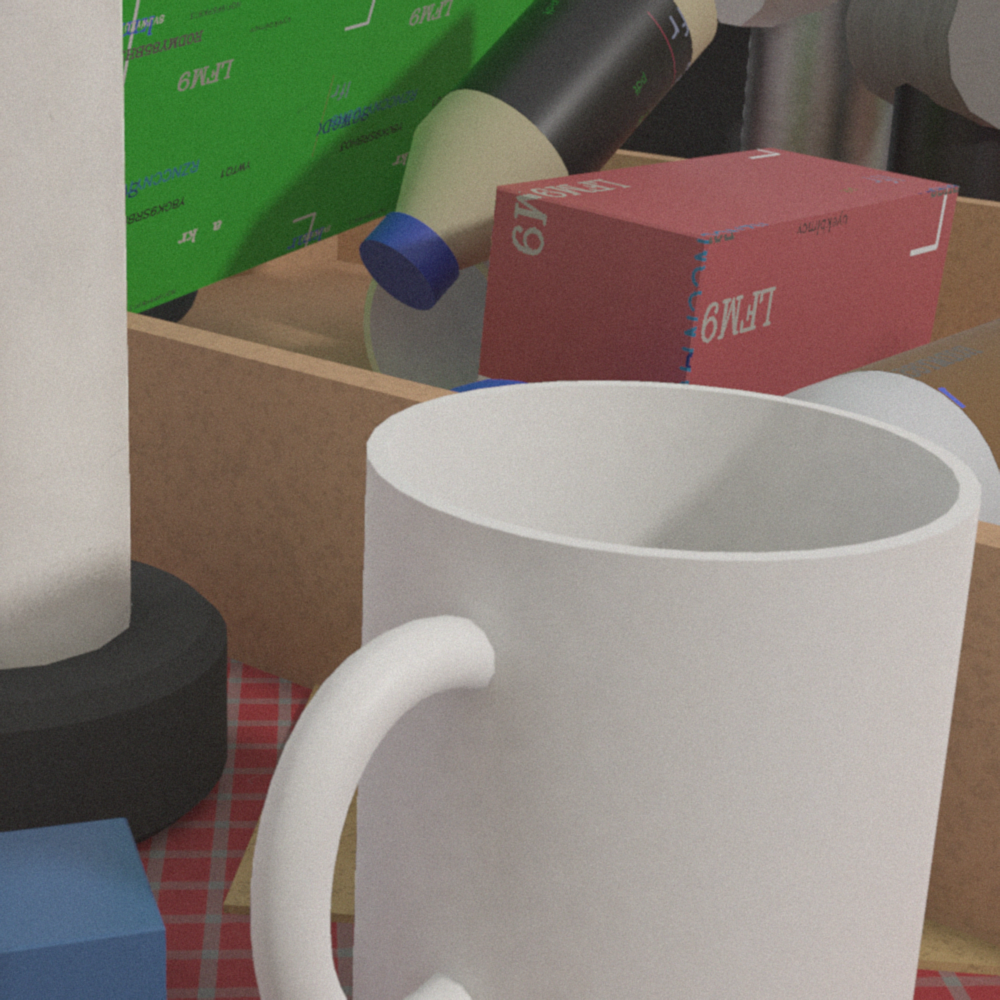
1. From the camera's viewpoint, is pixel (625,810) closer in than the bottle at pixel (528,126)? (yes/no)
Yes
2. Compute the depth of pixel (530,712) in camera coordinates. Answer in a sentence.
Pixel (530,712) has a depth from the camera of 238 millimetres.
3. How far is pixel (969,482) away from the bottle at pixel (528,126)? Answer in a sentence.
The real-world distance between pixel (969,482) and the bottle at pixel (528,126) is approximately 328 millimetres.
4. In this picture, how far from the camera is pixel (819,314)? Answer in a sentence.
In camera coordinates, pixel (819,314) has a depth of 541 millimetres.
5. Do you think pixel (715,15) or pixel (499,555) is closer to the camera? Answer in a sentence.
Of the two, pixel (715,15) and pixel (499,555), the one nearest the camera is pixel (499,555).
6. What distance is pixel (426,984) from the camera at? Answer in a sentence.
Looking through the camera, pixel (426,984) is about 257 millimetres away.
7. Quick one: depth of pixel (969,482)? Answer in a sentence.
Pixel (969,482) sits 264 millimetres from the camera.
